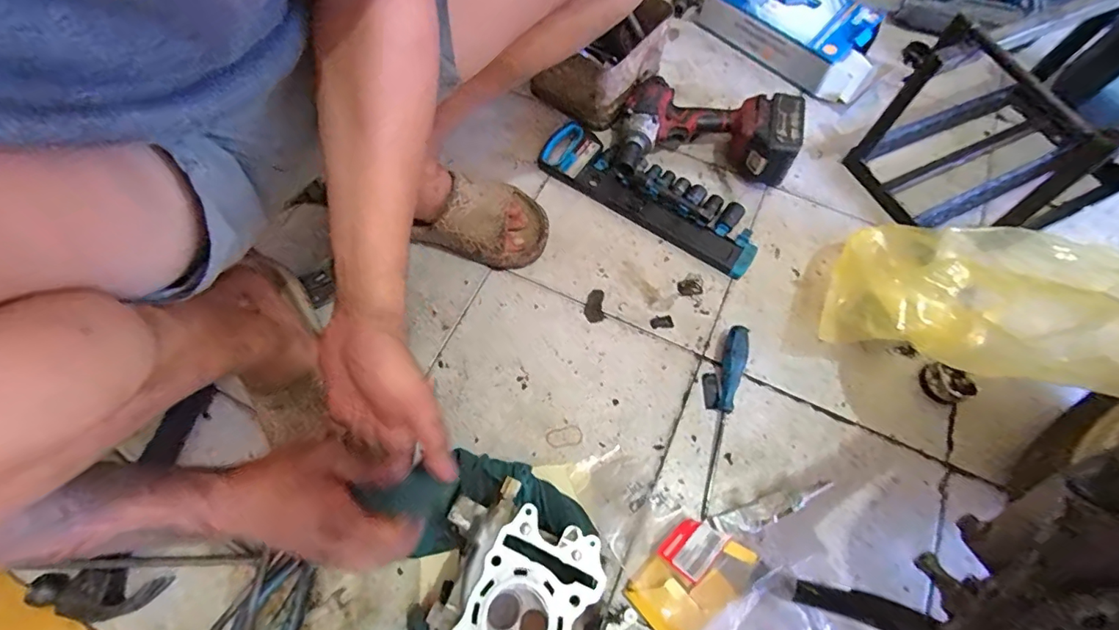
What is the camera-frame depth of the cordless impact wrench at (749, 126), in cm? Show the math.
Edge pixels: (618, 117), (802, 145)
Actual span across the view ≈ 26.7 cm
Span in the image = √((802 − 618)² + (145 − 117)²) = 186 px
Focal length ≈ 470 px
Depth = focal length × actual span / span in the image = 470 × 26.7 / 186 = 67.5 cm
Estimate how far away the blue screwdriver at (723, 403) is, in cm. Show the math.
Edge pixels: (747, 328), (700, 514)
Actual span across the view ≈ 22.1 cm
Span in the image = √((747 − 700)² + (514 − 328)²) = 192 px
Depth = focal length × actual span / span in the image = 470 × 22.1 / 192 = 54.1 cm
